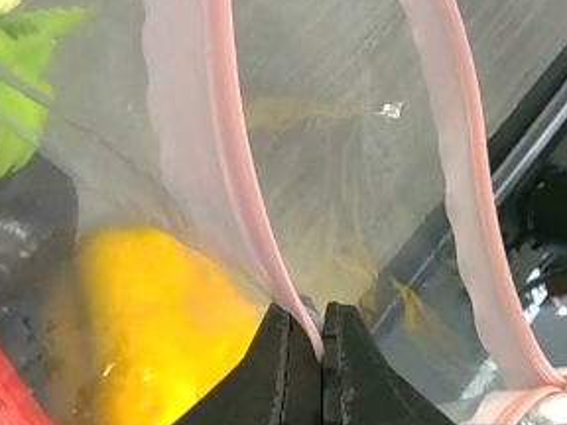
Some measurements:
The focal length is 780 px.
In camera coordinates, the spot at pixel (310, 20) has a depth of 44 cm.
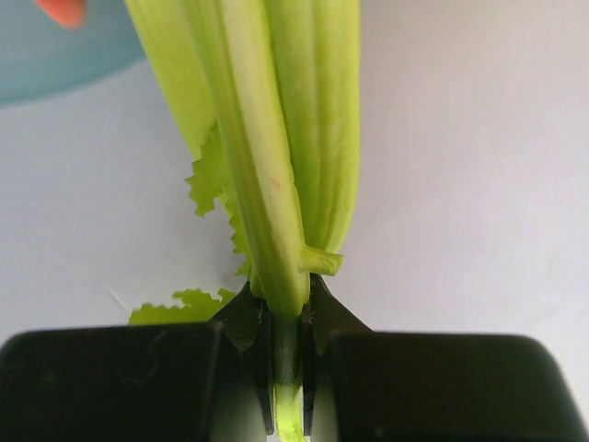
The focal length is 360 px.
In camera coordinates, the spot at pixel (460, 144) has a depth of 15 cm.
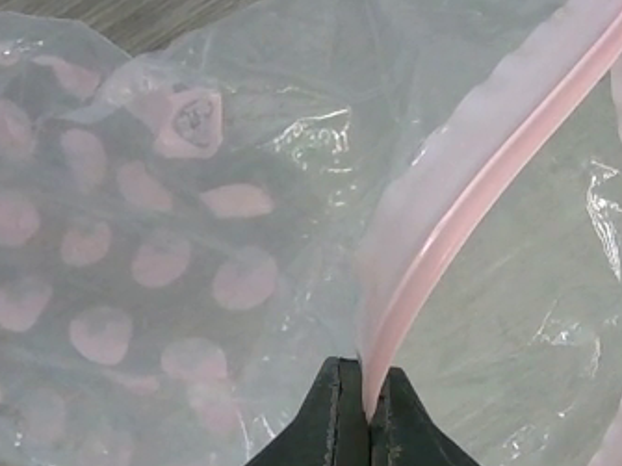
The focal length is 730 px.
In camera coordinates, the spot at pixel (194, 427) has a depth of 36 cm.
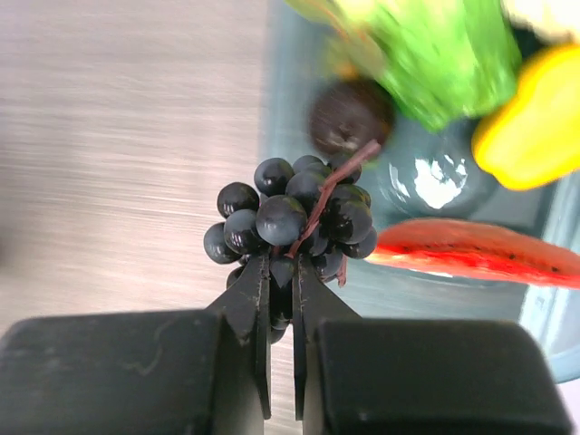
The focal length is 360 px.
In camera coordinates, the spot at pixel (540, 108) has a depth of 21 cm.
